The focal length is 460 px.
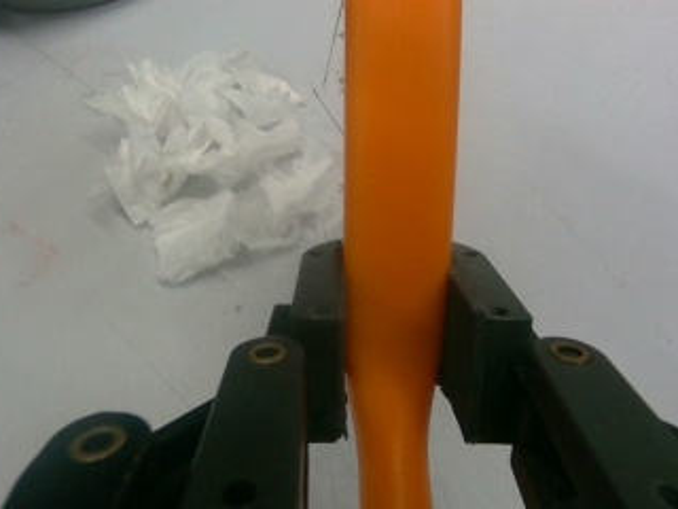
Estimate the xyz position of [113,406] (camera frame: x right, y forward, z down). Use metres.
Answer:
(-0.097, 0.200, 0.066)

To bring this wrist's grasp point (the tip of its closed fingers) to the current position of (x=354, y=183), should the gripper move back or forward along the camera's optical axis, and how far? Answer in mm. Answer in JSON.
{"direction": "back", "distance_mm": 24}

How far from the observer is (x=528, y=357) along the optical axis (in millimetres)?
73

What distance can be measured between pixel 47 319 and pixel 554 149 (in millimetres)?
274

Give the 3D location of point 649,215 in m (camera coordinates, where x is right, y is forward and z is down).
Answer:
(0.153, 0.221, -0.019)

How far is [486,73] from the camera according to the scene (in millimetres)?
281

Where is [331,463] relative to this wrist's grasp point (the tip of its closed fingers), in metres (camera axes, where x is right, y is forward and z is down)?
(-0.014, 0.068, 0.075)

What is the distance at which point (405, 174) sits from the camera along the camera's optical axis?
0.282 ft

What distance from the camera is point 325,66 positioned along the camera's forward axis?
11.67 inches

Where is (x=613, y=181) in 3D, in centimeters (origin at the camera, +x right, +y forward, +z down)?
(14.2, 23.3, -3.8)

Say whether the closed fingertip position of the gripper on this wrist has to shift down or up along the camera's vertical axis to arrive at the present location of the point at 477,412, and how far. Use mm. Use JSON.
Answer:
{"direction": "down", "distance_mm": 20}

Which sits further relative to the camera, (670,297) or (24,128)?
(24,128)

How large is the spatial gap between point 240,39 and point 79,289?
0.200 m

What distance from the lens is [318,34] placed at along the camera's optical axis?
0.315 metres

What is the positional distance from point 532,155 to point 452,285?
0.188 m

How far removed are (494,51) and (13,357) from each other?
31.6cm

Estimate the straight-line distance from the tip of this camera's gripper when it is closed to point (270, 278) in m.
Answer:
0.120

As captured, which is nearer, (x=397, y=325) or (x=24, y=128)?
(x=397, y=325)

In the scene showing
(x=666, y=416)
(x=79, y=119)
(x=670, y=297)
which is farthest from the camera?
(x=79, y=119)

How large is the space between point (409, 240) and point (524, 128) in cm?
20.4

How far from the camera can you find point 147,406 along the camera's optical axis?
199 mm

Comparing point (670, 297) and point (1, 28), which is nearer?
point (670, 297)

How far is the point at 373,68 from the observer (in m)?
0.083

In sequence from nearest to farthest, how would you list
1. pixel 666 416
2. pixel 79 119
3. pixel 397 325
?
pixel 397 325 → pixel 666 416 → pixel 79 119

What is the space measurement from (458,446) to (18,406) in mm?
190

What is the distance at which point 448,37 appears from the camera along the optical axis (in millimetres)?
82

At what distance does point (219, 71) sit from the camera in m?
0.303
